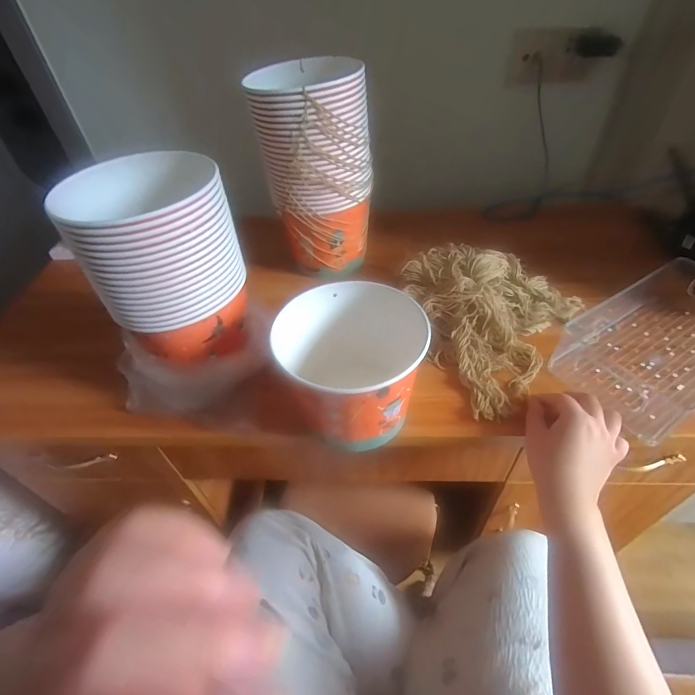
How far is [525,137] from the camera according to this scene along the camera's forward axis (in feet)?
2.472

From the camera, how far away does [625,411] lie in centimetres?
47.1

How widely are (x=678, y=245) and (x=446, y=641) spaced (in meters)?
0.685

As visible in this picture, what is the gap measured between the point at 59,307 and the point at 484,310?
2.415 feet

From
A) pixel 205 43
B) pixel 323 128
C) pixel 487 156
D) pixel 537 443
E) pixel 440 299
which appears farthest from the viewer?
pixel 205 43

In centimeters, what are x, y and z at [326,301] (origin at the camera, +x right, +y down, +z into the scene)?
(-2.4, -5.5, 47.0)

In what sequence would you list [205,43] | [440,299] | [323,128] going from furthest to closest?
[205,43], [440,299], [323,128]

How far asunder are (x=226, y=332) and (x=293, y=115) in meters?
0.284

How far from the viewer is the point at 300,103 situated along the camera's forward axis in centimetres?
48.3

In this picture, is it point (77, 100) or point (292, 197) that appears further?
point (77, 100)

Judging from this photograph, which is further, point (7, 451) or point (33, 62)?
point (33, 62)

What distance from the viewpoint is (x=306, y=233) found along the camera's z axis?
619mm

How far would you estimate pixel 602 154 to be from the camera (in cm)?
88.9

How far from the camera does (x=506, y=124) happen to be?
735mm

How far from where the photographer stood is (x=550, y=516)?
400mm

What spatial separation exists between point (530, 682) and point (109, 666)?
487 mm

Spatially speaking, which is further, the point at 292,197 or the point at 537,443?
the point at 292,197

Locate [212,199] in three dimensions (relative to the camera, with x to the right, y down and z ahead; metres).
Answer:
(-0.143, -0.157, 0.421)

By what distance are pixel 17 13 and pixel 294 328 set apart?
33.46 inches

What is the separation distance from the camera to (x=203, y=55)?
85.6 centimetres

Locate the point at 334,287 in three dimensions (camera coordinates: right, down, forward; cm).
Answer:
(-1.6, -7.1, 47.2)

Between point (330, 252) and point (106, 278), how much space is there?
342 millimetres

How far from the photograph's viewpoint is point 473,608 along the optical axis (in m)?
0.492
